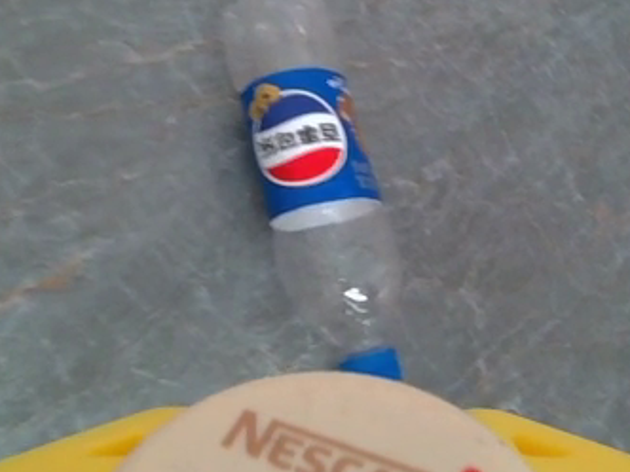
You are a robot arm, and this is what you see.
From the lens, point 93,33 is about 40.5 cm away.
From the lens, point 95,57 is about 40.1 cm away.
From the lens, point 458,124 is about 51.6 cm away.
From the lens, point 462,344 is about 45.3 cm away.
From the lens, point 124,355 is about 35.8 cm away.
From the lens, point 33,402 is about 33.3 cm away.
